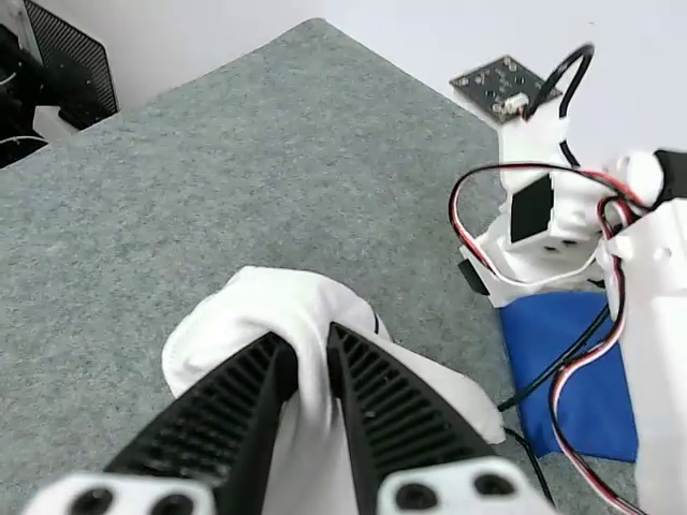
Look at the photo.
The nearer to the camera, of the point at x=76, y=122 and the point at x=111, y=341, is the point at x=111, y=341.
Seen from the camera, the point at x=131, y=285 lies at a depth of 45 centimeters.
Measured from the camera, the closer of the point at x=389, y=256 and the point at x=139, y=408 is the point at x=139, y=408.
Between the point at x=131, y=285 and the point at x=139, y=408, the distance is 12 centimeters.
As far as I can tell, the point at x=362, y=193 is 53 centimeters from the camera.
